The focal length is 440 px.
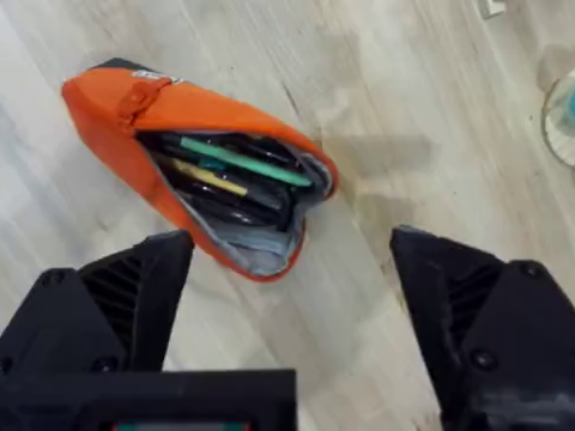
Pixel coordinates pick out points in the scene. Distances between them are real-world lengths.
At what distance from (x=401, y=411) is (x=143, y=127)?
15.02 inches

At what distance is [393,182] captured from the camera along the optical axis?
41.6cm

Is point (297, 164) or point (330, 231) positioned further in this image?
point (330, 231)

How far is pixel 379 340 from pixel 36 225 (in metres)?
0.348

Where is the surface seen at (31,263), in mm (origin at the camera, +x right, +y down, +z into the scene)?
(-240, 46, 412)

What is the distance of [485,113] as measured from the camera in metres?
0.408

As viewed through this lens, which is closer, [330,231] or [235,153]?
[235,153]

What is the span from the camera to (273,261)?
36.7 centimetres

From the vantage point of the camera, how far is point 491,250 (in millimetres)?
434

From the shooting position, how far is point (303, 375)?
1.472 ft

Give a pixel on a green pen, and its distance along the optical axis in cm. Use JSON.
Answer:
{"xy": [242, 162], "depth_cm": 36.4}

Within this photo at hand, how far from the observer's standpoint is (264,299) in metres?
0.432

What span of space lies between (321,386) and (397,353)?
0.276 ft

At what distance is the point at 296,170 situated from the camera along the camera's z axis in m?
0.373

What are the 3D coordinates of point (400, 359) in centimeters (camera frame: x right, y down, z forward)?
(11.6, 14.8, 45.2)

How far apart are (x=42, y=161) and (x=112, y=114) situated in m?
0.137

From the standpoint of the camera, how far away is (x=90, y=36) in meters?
0.377

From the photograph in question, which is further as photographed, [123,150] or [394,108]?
[394,108]
